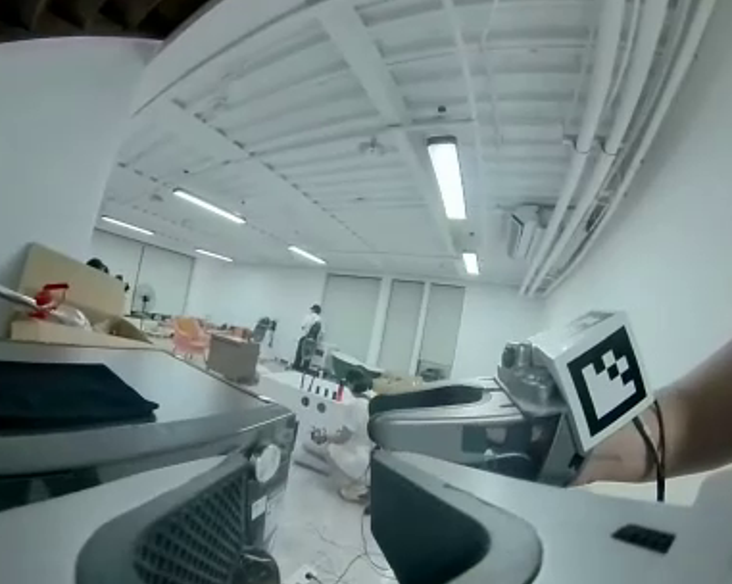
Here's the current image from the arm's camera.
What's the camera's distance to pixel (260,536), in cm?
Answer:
39.8 centimeters.
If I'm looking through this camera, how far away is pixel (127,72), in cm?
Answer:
112.2 centimeters.
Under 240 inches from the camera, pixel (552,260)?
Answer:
Yep.
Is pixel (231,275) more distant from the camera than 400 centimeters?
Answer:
Yep.
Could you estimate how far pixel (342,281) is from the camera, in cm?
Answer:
558.6 centimeters.
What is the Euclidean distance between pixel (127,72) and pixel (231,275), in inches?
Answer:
179.8 inches.
